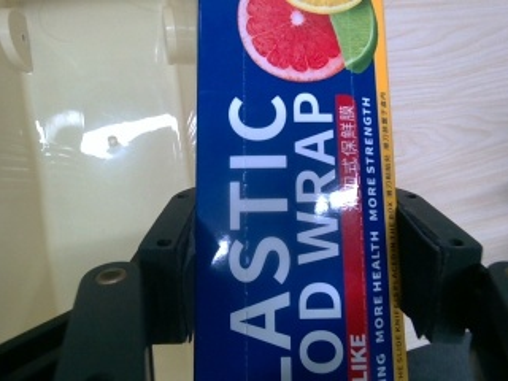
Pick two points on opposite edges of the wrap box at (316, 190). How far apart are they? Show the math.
True span ≈ 5.0 cm
Endpoints: (196, 190), (394, 190)
Span in pixels = 394 - 196 = 198 px
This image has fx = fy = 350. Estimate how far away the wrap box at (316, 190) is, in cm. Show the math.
Depth = focal length · true span / span in pixels = 350 · 5.0 / 198 = 8.8 cm
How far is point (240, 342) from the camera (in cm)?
8.0
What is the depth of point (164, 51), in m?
0.34
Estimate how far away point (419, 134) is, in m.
0.41
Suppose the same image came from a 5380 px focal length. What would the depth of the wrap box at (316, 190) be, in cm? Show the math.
Depth = focal length · true span / span in pixels = 5380 · 5.0 / 198 = 135.9 cm
